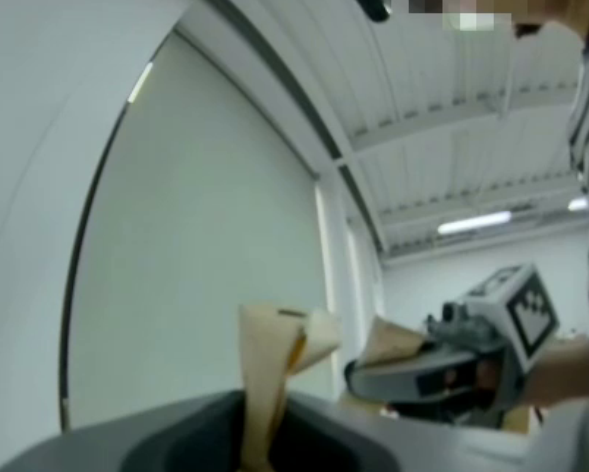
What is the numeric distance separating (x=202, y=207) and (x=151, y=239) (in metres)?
0.228

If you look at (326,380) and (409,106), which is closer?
(326,380)

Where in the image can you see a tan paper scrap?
(265,389)

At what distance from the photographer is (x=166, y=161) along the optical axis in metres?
0.575

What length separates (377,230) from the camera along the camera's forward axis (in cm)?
334.4

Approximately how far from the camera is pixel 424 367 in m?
0.143

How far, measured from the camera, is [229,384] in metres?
0.527

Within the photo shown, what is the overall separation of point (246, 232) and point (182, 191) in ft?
1.009

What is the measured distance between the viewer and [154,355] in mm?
367

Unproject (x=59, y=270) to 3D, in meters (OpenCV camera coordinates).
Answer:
(-0.272, 0.027, 0.169)

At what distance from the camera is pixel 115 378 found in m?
0.273

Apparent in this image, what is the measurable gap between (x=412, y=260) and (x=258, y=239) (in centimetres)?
395.0

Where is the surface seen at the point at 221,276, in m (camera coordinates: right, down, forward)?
(-0.222, 0.121, 0.645)

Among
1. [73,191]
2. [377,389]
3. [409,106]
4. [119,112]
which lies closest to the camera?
[377,389]

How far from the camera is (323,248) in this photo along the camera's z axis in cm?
169.4

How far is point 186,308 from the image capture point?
0.488m

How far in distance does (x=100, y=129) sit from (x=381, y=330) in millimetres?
465

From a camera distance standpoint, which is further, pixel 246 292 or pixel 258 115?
pixel 258 115
